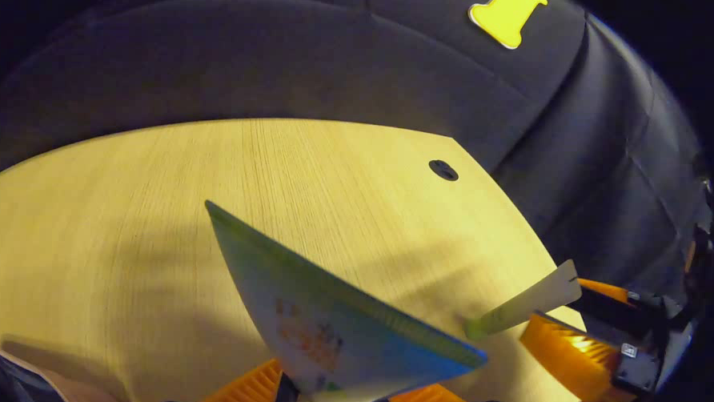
- range to the large green tube at (318, 322): 50 millimeters
- the small tube at (527, 307) observed depth: 151 millimeters
- camera-to-pixel (302, 145) distance: 340 millimeters
